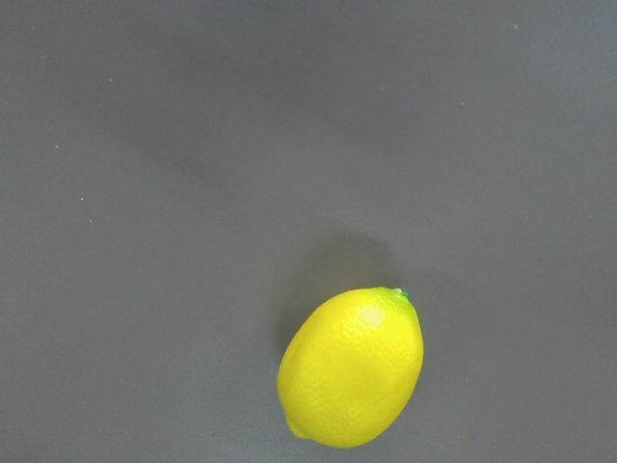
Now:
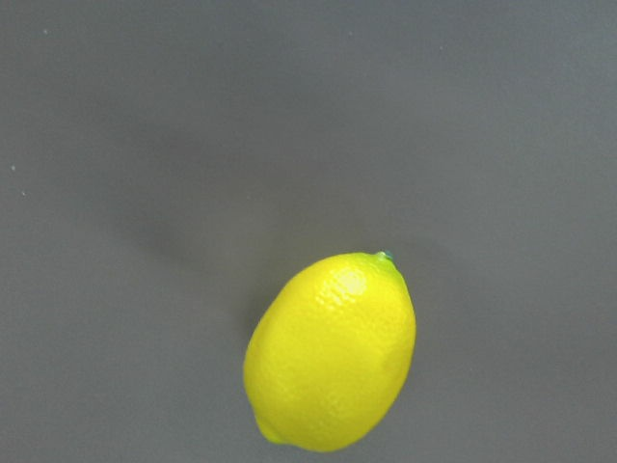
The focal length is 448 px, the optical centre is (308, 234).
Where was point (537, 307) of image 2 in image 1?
[528, 366]
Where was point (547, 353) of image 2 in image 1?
[533, 404]
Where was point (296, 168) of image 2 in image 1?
[334, 243]
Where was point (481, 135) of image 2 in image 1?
[492, 221]
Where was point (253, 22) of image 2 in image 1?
[304, 119]
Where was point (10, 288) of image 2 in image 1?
[93, 334]
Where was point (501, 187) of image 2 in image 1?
[506, 266]
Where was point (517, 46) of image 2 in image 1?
[529, 146]
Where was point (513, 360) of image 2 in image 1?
[505, 408]
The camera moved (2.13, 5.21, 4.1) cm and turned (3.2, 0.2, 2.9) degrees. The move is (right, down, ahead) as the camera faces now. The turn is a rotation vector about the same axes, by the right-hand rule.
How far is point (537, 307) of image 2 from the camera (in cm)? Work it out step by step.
Match in image 1: (528, 366)
Lens distortion: small
With the camera's turn undone = (528, 366) rotated by (-3.2, -0.2, -2.9) degrees = (537, 382)
Shift in y = 382 − 307 = 75 px
Pixels from centre = 382 − 234 = 148 px
Depth = (focal length × move down − pixels from centre × move ahead) / shift = (448 × 5.21 − 148 × 4.1) / 75 = (2334.08 − 606.8) / 75 = 1727.28 / 75 = 23.0 cm
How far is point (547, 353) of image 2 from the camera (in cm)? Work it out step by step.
Match in image 1: (533, 404)
Lens distortion: small
With the camera's turn undone = (533, 404) rotated by (-3.2, -0.2, -2.9) degrees = (545, 421)
Shift in y = 421 − 353 = 68 px
Pixels from centre = 421 − 234 = 187 px
Depth = (focal length × move down − pixels from centre × move ahead) / shift = (448 × 5.21 − 187 × 4.1) / 68 = (2334.08 − 766.7) / 68 = 1567.38 / 68 = 23.0 cm
